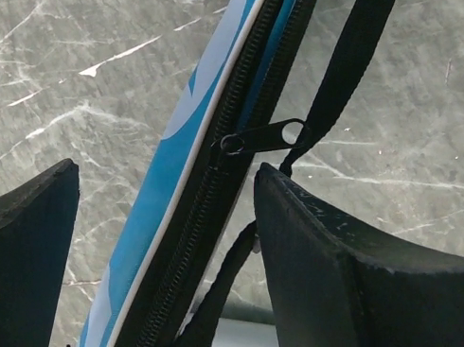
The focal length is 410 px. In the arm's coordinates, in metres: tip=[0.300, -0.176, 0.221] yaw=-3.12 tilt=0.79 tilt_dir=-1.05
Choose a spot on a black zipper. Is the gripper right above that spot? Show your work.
Black zipper: at (150, 328)
Spot straight below the gripper: (290, 95)
Error right in the picture ~ 0.009 m, after correcting for the viewing angle (in raw pixels, the point is left of the landing spot)
Error up in the picture ~ -0.044 m
Picture right, in the arm's axes = (cos(yaw), sin(yaw)) = (cos(-3.12), sin(-3.12)) = (-1.000, -0.022)
Picture up, in the arm's axes = (-sin(yaw), cos(yaw)) = (0.022, -1.000)
Move = error right * picture right + error up * picture up = 0.009 * (-1.000, -0.022) + (-0.044) * (0.022, -1.000) = (-0.010, 0.044) m
Target = tip + move = (0.300, -0.176) + (-0.010, 0.044) = (0.290, -0.132) m
Length of the move = sqrt((-0.010)**2 + 0.044**2) = 0.045 m
Lined up (within 0.02 m)? 0.045 >= 0.02, so no
